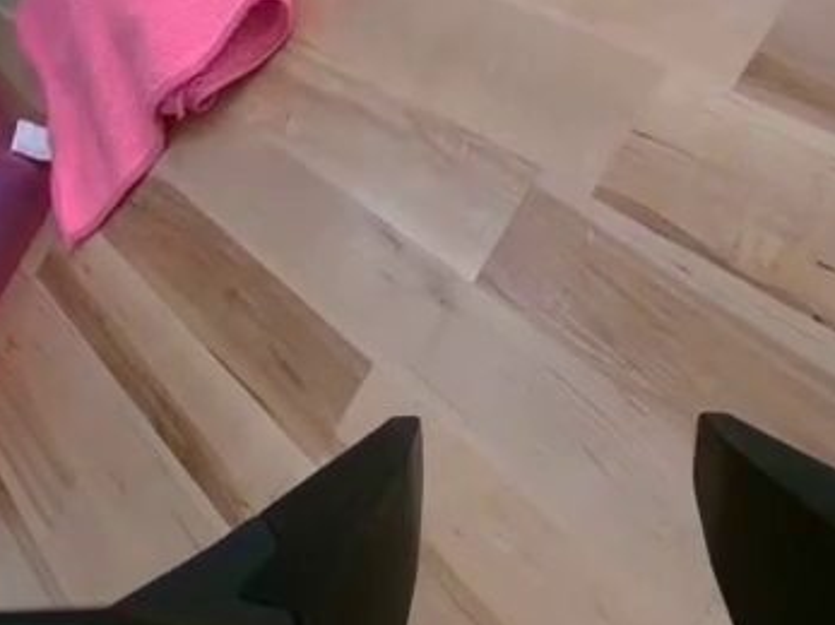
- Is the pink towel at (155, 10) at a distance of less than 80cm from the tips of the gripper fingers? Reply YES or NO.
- YES
